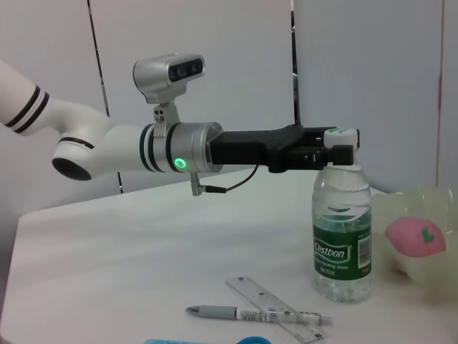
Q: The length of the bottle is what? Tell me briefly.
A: The estimated length of the bottle is 14.4 cm.
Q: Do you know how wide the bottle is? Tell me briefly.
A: Width-wise, the bottle comes in at 5.5 cm.
